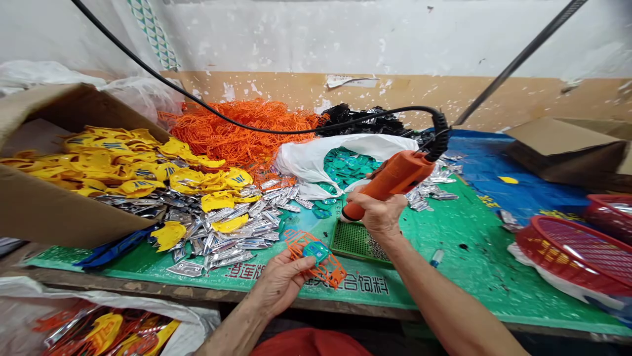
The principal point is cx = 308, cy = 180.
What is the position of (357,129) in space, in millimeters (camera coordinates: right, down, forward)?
(199, -275, 637)

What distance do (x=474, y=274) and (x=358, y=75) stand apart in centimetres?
88.9

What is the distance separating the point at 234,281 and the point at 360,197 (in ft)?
0.95

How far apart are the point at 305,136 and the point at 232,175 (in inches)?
11.68

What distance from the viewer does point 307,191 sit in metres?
0.43

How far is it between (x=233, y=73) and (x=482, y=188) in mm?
1095

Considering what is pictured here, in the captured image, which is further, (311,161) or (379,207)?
(311,161)

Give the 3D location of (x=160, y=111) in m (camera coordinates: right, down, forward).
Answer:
(-0.467, -0.287, 0.491)

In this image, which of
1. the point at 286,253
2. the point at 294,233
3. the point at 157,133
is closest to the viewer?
the point at 286,253

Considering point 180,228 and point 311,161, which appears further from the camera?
point 311,161

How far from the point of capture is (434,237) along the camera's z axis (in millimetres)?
349

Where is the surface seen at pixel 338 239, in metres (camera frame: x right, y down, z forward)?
(0.062, 0.164, 0.328)

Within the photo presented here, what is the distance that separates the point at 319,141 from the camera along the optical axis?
1.610 feet

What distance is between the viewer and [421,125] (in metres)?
0.80

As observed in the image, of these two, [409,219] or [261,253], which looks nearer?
[261,253]

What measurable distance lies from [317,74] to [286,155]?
1.719 feet

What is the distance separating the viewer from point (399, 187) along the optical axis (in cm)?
19.2

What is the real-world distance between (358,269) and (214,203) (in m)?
0.36

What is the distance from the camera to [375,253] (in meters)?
0.30

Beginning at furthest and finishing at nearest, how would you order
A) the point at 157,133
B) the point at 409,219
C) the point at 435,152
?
the point at 157,133 → the point at 409,219 → the point at 435,152

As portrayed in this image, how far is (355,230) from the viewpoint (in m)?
0.35

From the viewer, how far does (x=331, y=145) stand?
0.45m

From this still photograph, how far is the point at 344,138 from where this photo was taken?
1.526ft
